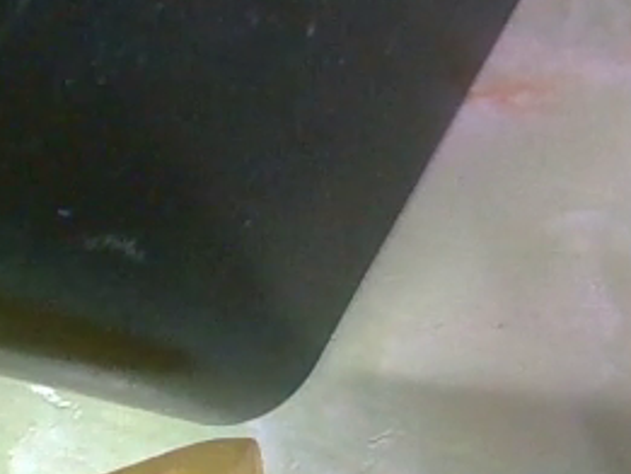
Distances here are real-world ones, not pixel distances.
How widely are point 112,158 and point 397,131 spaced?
0.147 ft

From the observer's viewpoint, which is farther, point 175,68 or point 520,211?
point 520,211

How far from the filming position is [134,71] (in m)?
0.06

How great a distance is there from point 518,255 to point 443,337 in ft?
0.04

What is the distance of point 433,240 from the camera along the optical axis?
0.368ft

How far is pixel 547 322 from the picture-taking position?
0.10m

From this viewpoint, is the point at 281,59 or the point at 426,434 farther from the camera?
the point at 426,434

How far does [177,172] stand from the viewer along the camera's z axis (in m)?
0.07

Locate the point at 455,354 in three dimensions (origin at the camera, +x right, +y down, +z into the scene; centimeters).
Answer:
(1.6, 1.3, 10.8)

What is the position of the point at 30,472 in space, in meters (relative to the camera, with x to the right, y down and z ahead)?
(-0.033, 0.027, 0.121)

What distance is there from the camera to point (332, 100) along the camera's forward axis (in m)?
0.09

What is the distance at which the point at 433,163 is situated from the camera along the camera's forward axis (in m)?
0.12

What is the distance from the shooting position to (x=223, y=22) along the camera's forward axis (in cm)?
6.9

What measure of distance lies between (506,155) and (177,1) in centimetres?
5.9

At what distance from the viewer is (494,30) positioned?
115mm

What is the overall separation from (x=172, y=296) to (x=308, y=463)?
1.45 inches

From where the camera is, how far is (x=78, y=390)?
8.8 centimetres

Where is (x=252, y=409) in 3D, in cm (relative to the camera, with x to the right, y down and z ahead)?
(-0.7, 1.9, 10.9)

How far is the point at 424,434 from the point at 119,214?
2.00 inches

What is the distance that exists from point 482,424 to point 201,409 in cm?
3.0
